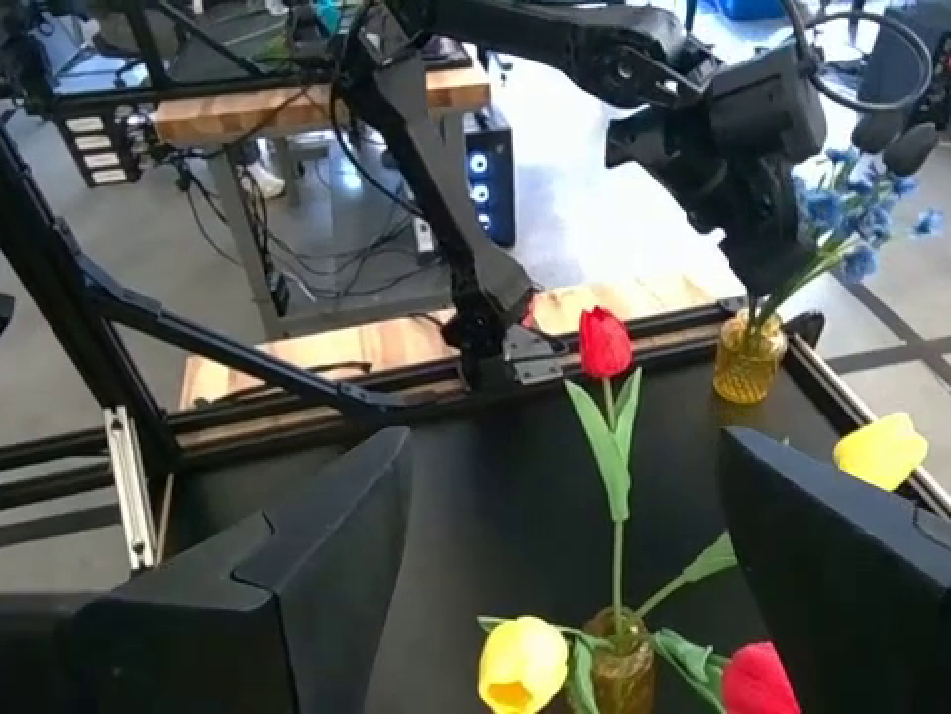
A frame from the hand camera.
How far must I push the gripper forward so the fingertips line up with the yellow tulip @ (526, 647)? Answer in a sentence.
The axial distance from the jaws to the yellow tulip @ (526, 647) is 93 mm.

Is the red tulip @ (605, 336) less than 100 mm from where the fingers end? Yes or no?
No

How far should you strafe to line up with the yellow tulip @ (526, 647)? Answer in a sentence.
The TCP must translate sideways to align with the yellow tulip @ (526, 647), by 8 mm left.

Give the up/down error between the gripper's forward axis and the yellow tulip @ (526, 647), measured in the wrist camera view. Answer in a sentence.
Viewed through the wrist-mounted camera, the yellow tulip @ (526, 647) is displaced vertically from the gripper's boresight by 136 mm down.

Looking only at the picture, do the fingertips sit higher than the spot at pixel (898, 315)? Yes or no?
No.

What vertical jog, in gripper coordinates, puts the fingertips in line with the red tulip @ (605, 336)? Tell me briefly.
Shift 81 mm down.

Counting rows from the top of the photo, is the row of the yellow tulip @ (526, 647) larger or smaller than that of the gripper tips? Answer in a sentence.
The row number is larger for the yellow tulip @ (526, 647).

